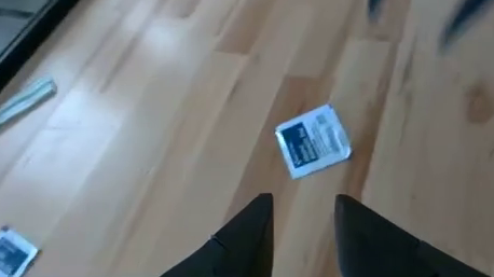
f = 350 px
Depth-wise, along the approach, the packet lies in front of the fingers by 15.3 cm.
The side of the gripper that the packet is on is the right.
